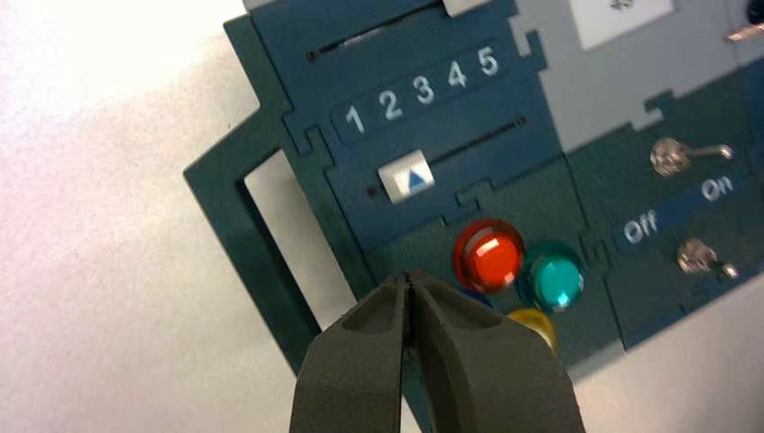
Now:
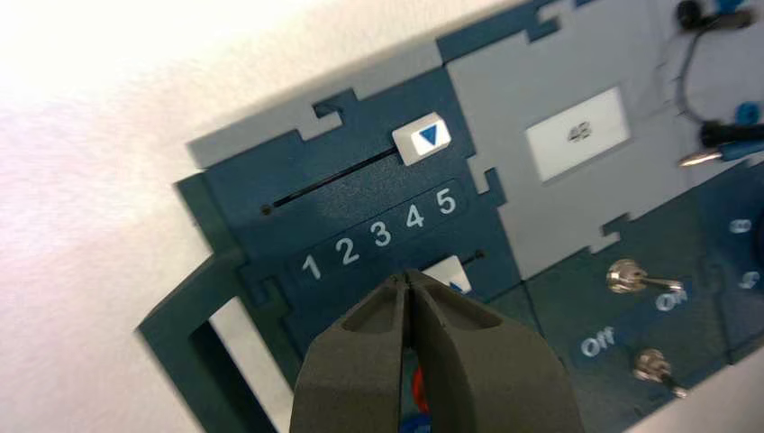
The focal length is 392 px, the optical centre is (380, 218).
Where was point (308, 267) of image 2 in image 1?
[352, 119]
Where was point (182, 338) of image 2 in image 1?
[227, 185]
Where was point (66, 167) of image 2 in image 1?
[106, 63]
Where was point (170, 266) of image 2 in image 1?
hidden
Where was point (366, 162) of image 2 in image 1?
[409, 14]
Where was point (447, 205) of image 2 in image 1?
[488, 65]
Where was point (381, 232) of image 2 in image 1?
[424, 87]
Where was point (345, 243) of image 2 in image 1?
[388, 96]
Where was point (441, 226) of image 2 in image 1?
[482, 87]
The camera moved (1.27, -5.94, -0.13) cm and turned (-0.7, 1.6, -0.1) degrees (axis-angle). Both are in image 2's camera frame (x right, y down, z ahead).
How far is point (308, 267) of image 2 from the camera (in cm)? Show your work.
Same point in image 1: (352, 119)
Lens distortion: small
Without the rotation = (352, 119) rotated by (0.7, -1.6, 0.1) degrees = (341, 114)
Disparity in y = 114 - 267 = -153 px
Pixels from centre = 114 - 218 = -104 px
Depth = (focal length · move down - pixels from centre · move ahead) / disparity = (392 · (-5.94) - (-104) · (-0.13)) / (-153) = (-2328.48 - 13.52) / (-153) = -2342 / (-153) = 15.3 cm
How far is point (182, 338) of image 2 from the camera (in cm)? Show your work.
Same point in image 1: (227, 185)
Lens distortion: small
Without the rotation = (227, 185) rotated by (0.7, -1.6, 0.1) degrees = (214, 179)
Disparity in y = 179 - 338 = -159 px
Pixels from centre = 179 - 218 = -39 px
Depth = (focal length · move down - pixels from centre · move ahead) / disparity = (392 · (-5.94) - (-39) · (-0.13)) / (-159) = (-2328.48 - 5.07) / (-159) = -2333.55 / (-159) = 14.7 cm
